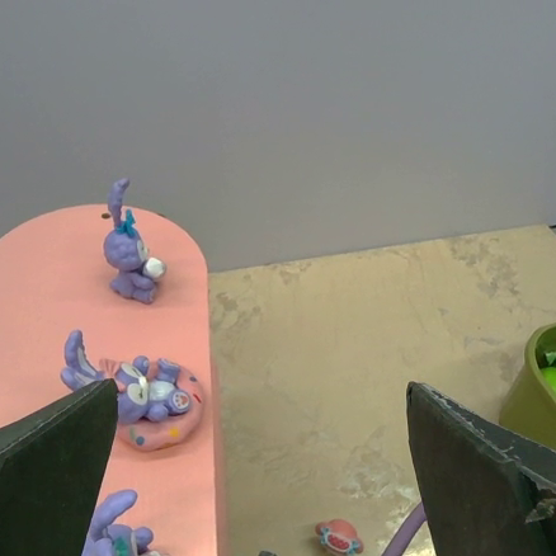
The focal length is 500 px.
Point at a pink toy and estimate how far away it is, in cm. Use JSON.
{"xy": [339, 538], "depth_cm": 56.6}
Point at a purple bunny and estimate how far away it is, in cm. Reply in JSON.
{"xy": [140, 276], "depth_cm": 36.7}
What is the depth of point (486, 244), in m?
1.00
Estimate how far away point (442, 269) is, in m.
0.94
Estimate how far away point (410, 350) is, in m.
0.81
